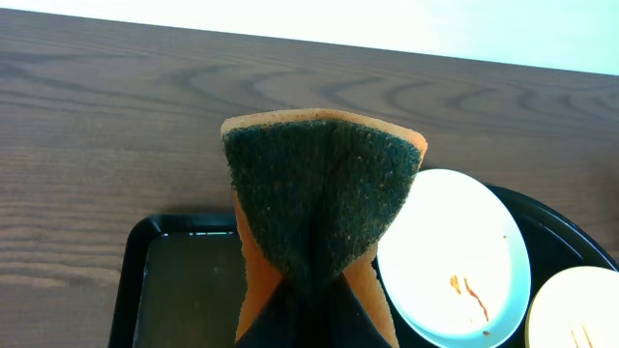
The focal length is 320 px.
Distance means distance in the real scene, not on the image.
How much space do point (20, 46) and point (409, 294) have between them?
538mm

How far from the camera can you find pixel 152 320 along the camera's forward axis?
0.271m

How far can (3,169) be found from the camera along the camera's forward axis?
31.2 centimetres

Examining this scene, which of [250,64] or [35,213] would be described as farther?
[250,64]

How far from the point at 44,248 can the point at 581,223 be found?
62.7 cm

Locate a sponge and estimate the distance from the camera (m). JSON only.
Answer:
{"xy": [319, 184], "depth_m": 0.079}

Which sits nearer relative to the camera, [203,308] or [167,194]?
[203,308]

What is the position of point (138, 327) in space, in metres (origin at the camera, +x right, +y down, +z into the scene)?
(-0.149, 0.131, 0.267)

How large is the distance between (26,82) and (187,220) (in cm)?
26.9

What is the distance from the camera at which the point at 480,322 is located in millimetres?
319

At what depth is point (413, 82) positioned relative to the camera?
1.615 ft

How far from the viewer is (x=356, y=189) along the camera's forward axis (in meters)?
0.078

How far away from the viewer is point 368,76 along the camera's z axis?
478mm

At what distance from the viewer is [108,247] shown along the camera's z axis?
29.7cm

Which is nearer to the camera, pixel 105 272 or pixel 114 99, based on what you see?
pixel 105 272

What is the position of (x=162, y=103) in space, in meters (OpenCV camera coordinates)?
(-0.184, -0.087, 0.384)

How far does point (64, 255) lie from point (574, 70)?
33.20 inches

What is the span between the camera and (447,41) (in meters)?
0.512
